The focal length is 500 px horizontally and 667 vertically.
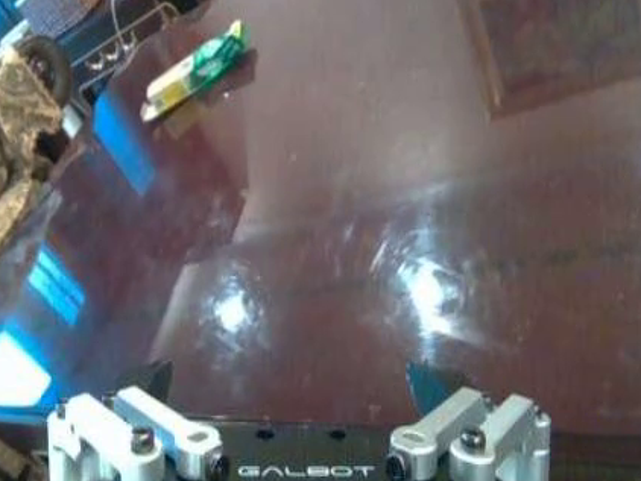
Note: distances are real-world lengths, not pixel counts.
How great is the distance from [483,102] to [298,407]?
10.91 inches

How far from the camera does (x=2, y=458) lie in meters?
1.32

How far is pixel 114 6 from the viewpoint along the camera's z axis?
6.201 ft

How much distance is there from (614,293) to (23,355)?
0.72 metres

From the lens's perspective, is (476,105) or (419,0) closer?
(476,105)

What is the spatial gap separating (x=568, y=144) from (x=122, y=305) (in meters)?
0.51

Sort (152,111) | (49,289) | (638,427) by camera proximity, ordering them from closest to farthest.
(638,427) < (49,289) < (152,111)

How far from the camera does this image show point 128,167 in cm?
85.6

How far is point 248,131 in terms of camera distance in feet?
2.29

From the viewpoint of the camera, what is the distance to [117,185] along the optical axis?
841mm

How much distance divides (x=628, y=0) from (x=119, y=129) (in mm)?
890

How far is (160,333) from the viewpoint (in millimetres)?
546

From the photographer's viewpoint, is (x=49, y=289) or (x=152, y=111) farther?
(x=152, y=111)

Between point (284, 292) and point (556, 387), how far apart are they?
243mm

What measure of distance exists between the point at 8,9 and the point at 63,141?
1.70 metres

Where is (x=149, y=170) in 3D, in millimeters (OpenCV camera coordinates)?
(-290, -89, 801)

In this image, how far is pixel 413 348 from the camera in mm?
380

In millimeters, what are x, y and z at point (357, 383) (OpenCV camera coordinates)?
(27, 82, 387)

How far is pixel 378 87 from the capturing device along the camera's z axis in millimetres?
587

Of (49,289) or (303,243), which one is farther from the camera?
(49,289)

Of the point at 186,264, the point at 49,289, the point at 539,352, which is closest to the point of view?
the point at 539,352

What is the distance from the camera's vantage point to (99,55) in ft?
6.79

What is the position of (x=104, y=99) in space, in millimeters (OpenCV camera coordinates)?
(-553, -271, 1190)
